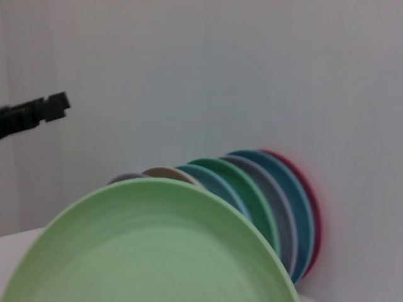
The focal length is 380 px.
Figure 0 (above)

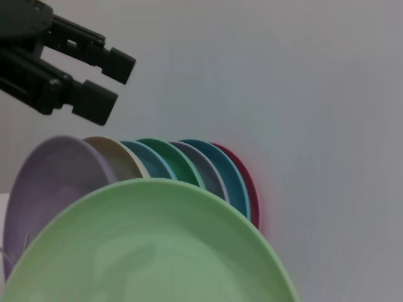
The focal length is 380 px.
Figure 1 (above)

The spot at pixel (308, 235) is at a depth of forty-one centimetres.
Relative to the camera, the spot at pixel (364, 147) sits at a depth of thirty-eight centimetres.
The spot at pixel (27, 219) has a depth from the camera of forty-one centimetres.
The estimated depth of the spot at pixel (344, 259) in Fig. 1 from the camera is thirty-nine centimetres.
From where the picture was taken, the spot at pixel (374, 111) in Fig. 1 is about thirty-seven centimetres away.
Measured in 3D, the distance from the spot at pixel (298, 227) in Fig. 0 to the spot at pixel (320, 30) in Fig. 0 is twenty-two centimetres.
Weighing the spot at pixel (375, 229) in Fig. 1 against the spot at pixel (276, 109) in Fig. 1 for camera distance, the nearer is the spot at pixel (375, 229) in Fig. 1.
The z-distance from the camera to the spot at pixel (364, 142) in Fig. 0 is forty-one centimetres.
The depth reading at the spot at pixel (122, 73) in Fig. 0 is sixty-nine centimetres.
